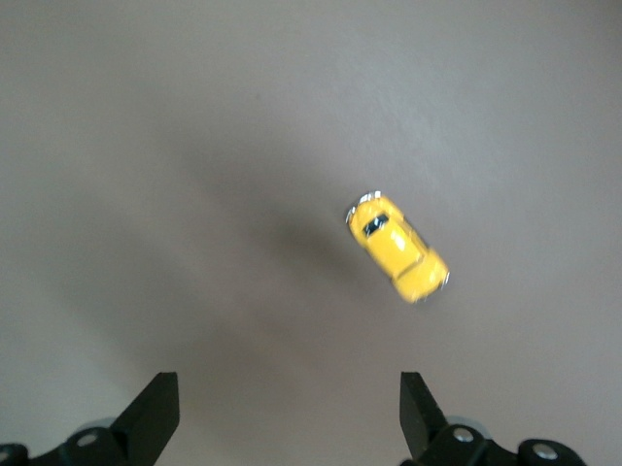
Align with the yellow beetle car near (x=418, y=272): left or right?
Right

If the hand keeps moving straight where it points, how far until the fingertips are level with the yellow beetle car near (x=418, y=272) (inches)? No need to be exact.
6 in

